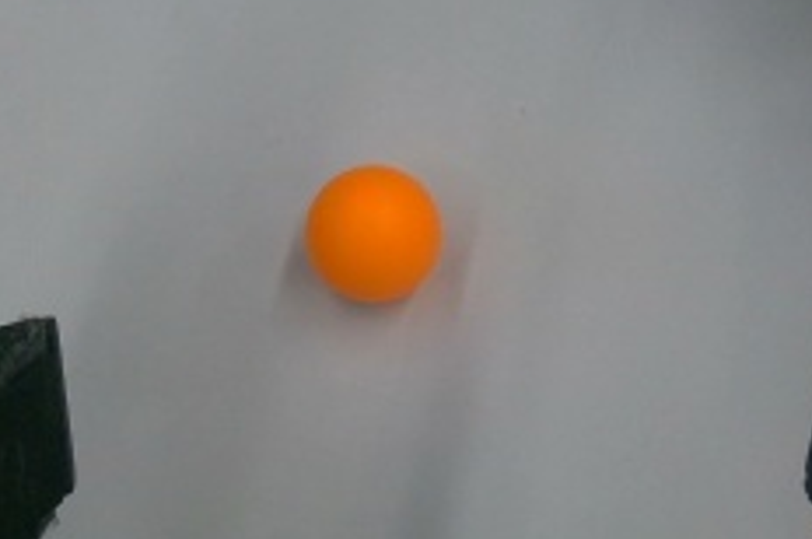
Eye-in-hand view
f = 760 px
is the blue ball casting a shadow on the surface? The ball is orange, not blue, and it does cast a faint shadow.
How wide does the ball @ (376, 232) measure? 0.039 m.
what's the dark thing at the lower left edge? It looks like one of the gripper's fingers.
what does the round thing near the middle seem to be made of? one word Plastic
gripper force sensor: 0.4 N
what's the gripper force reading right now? The gripper force sensor reads 0.4 N.
